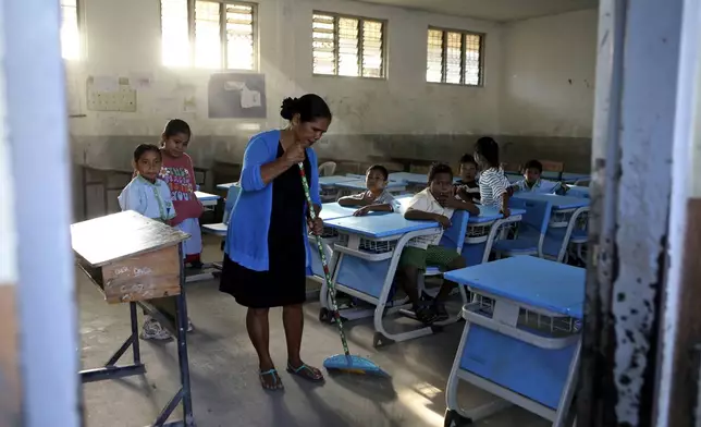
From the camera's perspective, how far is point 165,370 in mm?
3018

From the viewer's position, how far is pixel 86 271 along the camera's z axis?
8.35ft

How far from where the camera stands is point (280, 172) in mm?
2477

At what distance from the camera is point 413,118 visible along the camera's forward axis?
9.13 meters

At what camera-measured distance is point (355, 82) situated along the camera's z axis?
846 cm

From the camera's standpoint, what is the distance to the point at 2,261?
735 mm

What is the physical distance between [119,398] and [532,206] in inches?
115

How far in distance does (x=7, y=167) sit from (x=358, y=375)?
243cm

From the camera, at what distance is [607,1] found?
1.23 meters

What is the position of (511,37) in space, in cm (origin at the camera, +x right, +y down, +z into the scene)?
(260, -285, 996)

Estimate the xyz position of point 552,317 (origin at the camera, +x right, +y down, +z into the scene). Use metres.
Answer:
(0.67, 0.34, 2.04)

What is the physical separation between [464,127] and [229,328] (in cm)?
693

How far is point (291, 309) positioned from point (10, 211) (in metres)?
2.18

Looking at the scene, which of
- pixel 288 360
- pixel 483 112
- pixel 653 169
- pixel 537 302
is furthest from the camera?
pixel 483 112

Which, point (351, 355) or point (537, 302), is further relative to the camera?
point (351, 355)

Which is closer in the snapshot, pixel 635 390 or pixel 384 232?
pixel 635 390

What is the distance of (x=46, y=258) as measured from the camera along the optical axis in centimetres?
75

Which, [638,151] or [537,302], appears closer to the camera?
[638,151]

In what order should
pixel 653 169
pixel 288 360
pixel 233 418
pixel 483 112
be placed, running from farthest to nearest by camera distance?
pixel 483 112, pixel 288 360, pixel 233 418, pixel 653 169

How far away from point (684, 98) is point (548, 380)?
1.19 metres

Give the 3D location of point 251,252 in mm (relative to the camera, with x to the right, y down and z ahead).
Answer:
(-417, 164, 2602)

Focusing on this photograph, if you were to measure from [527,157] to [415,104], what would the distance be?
2.14 m

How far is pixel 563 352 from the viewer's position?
2.04m
